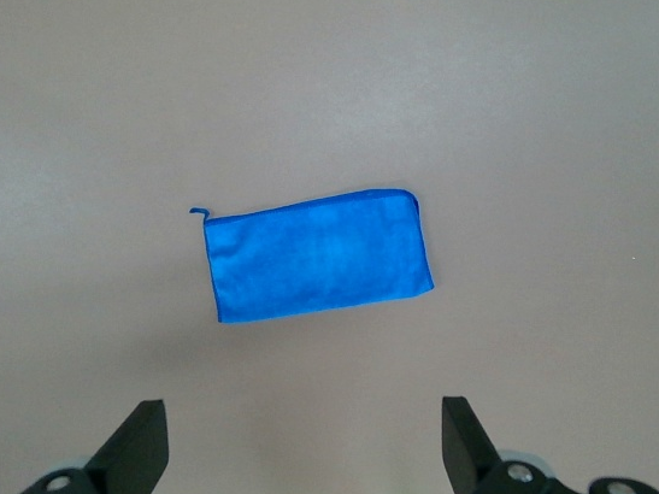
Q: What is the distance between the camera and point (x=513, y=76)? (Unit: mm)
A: 588 millimeters
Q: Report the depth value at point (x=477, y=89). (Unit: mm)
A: 592 millimeters
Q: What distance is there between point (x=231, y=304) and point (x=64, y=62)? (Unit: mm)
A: 383 millimeters
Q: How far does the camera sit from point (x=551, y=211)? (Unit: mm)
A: 616 millimeters
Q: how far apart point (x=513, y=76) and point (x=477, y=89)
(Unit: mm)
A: 49 millimeters
